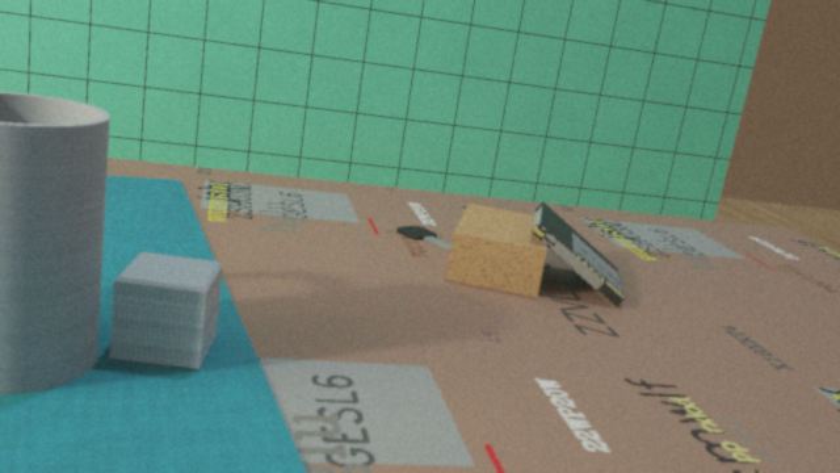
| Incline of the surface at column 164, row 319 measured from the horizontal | 90 degrees |
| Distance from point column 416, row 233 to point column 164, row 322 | 28.1 cm |
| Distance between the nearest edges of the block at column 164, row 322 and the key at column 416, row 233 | 22.9 cm |
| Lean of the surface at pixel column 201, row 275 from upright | 89 degrees |
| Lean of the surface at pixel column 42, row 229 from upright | 0 degrees |
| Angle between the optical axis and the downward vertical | 74 degrees |
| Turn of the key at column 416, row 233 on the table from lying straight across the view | 49 degrees |
